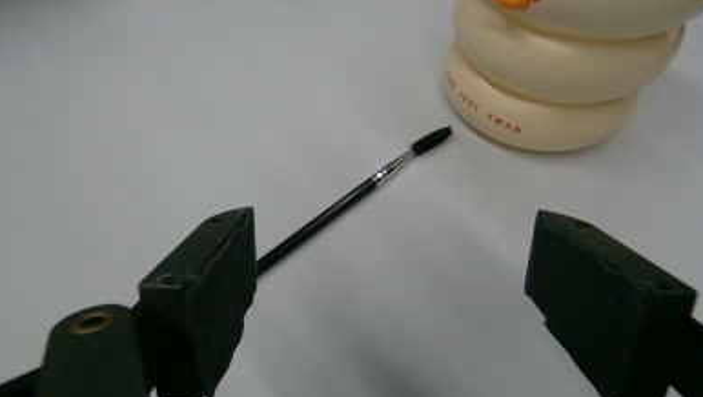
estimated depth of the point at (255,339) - 6.1 inches
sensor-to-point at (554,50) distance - 6.2 inches
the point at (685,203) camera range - 7.4 inches
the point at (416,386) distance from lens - 5.7 inches
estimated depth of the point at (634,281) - 2.6 inches
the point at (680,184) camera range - 7.6 inches
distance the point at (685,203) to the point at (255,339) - 8.2 inches
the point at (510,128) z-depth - 7.6 inches
